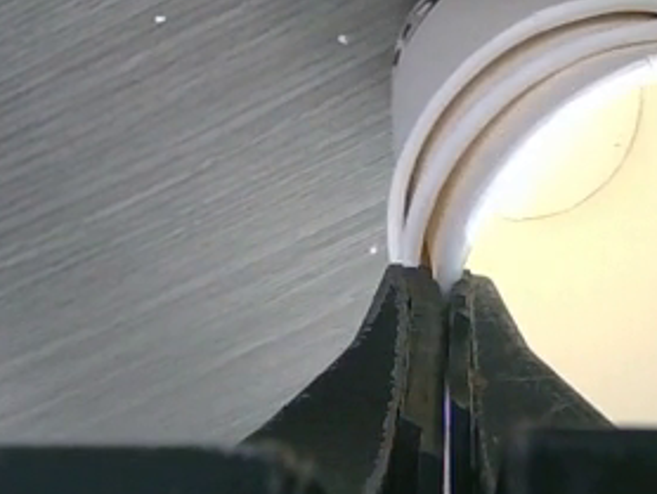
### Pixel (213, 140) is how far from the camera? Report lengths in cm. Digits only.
30.5

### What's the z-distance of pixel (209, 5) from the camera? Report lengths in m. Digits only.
0.287

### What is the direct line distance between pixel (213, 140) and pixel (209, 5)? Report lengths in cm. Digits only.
4.3

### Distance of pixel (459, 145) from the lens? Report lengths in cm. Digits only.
15.1

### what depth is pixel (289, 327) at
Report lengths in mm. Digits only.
334

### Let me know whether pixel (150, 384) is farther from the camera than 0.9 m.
nope

